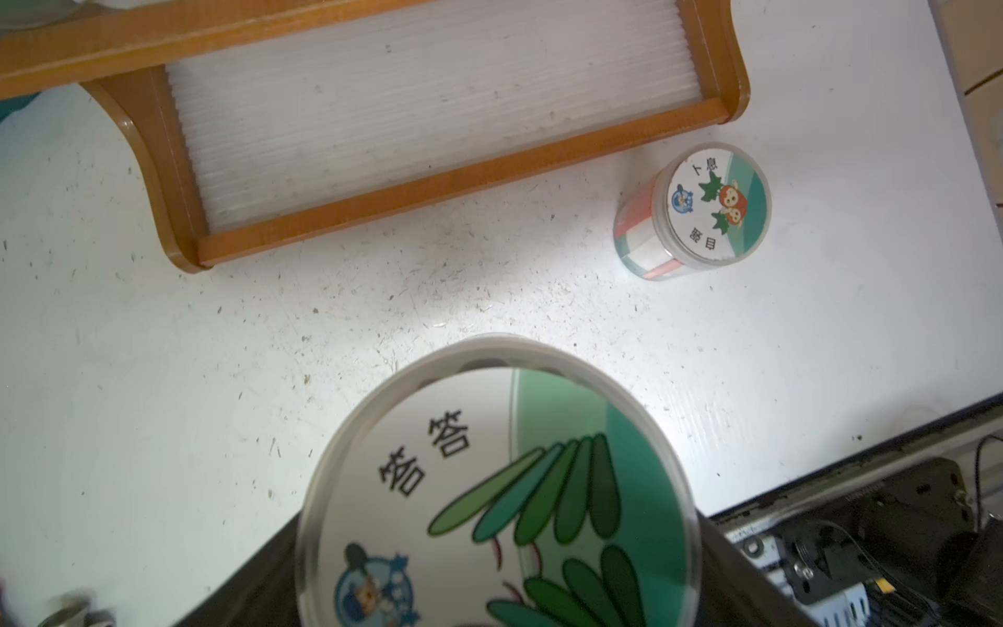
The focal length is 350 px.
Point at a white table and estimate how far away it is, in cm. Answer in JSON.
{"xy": [162, 380], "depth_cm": 29.0}
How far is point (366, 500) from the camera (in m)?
0.066
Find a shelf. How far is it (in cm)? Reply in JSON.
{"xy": [461, 182], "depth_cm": 29.6}
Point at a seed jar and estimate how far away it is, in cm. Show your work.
Pixel: (499, 489)
Endpoints: (312, 481), (685, 481)
Size in pixels = 685 - 312 = 373 px
True size: about 7.5 cm
Distance from the camera = focal length * true size / size in pixels = 350 * 7.5 / 373 = 7.0 cm
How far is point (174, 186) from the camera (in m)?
0.271
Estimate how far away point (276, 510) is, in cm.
29.5
